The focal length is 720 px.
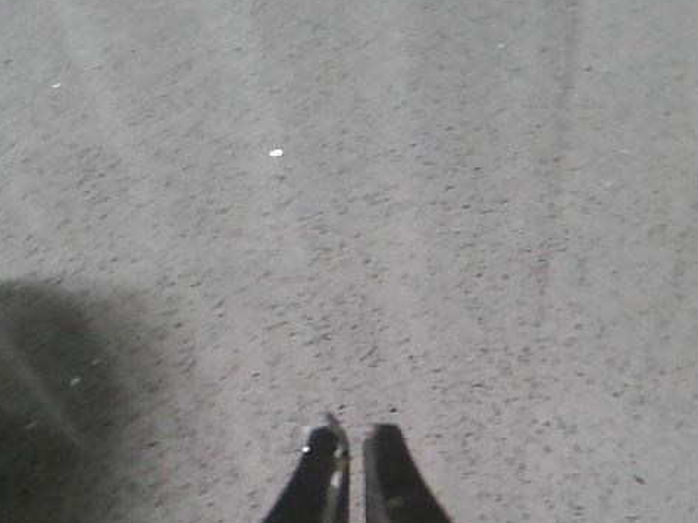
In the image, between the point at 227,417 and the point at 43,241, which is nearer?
the point at 227,417

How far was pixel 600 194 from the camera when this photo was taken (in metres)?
0.349

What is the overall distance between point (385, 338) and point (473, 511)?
0.270ft

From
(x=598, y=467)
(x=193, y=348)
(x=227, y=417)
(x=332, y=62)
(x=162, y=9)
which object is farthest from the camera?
(x=162, y=9)

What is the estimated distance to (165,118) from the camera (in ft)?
1.439

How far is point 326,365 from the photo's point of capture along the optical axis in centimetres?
29.5

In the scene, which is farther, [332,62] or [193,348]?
[332,62]

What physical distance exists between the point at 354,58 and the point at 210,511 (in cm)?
30.7

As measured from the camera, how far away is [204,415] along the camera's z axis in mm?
284

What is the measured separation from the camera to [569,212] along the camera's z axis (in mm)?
343

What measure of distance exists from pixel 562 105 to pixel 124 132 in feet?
0.832

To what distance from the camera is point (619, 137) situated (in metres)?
0.378

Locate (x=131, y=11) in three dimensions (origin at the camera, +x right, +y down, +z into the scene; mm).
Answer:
(-162, -186, 545)

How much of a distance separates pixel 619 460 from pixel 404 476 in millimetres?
186

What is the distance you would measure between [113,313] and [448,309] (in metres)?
0.152

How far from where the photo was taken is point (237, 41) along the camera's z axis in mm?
495

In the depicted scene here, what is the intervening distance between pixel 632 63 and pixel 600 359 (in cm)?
21.8

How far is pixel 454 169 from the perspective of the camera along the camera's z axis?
0.375m

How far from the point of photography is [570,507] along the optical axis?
242mm

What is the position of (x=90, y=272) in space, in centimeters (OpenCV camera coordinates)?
(-12.6, 0.5, 35.0)

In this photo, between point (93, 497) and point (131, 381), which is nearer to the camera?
point (93, 497)

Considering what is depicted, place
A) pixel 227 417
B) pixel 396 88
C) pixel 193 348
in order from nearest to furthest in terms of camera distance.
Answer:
pixel 227 417 < pixel 193 348 < pixel 396 88

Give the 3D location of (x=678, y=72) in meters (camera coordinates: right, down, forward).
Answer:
(0.185, -0.106, 0.412)
